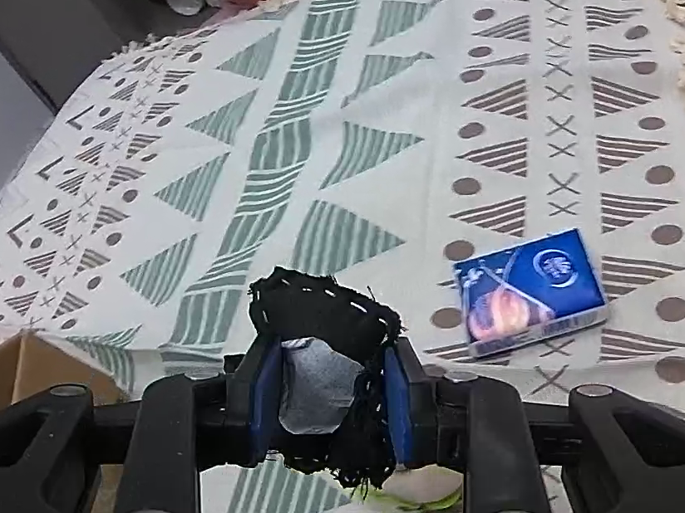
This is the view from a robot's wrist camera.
How wide is the blue tissue pack at pixel [532, 290], so I know how far to open the claw?
7.2 centimetres
depth of the patterned blanket at pixel [358, 117]
47.1 centimetres
